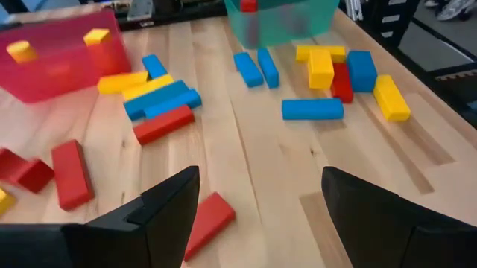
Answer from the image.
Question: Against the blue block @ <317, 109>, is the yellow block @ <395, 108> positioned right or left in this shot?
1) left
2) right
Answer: 2)

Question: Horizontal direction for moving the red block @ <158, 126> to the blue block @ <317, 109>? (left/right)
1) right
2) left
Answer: 1)

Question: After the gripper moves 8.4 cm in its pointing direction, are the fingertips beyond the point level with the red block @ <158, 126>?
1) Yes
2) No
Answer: 2)

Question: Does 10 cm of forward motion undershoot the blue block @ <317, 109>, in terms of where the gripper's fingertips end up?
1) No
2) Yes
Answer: 2)

